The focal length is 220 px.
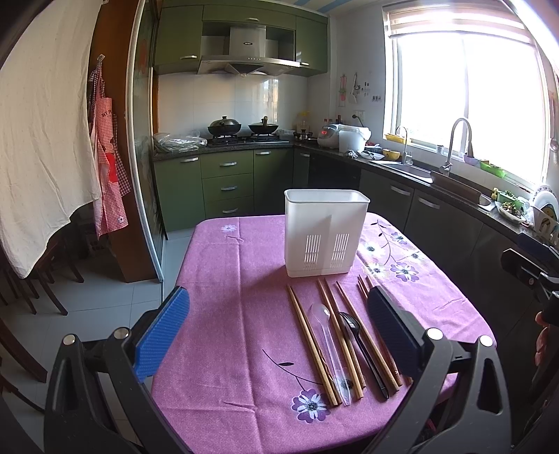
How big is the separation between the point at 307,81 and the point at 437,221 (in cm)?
226.9

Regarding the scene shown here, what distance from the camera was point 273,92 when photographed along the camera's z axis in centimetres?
210.6

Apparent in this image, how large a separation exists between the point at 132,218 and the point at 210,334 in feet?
3.71

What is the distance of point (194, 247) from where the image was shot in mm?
491

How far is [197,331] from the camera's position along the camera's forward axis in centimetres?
28.7

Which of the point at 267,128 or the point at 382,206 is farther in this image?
the point at 267,128

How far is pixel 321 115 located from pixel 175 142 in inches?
60.78

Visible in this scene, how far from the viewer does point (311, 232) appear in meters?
0.36

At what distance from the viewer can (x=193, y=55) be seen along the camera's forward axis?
1307 mm

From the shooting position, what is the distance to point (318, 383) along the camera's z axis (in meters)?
0.22

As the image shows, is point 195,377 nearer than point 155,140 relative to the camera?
Yes

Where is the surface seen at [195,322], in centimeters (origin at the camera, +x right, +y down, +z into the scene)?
(-13.1, 14.9, 30.2)

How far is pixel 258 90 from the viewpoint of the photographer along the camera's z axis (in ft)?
6.66

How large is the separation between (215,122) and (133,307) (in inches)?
65.93

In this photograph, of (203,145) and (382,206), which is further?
(203,145)

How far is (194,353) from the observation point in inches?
9.89

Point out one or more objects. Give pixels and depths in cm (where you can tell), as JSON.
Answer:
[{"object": "clear plastic spoon", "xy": [324, 335]}, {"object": "bench", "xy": [223, 314], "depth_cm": 32.1}]

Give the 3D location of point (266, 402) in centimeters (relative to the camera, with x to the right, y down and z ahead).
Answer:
(-1.3, 20.8, 19.6)
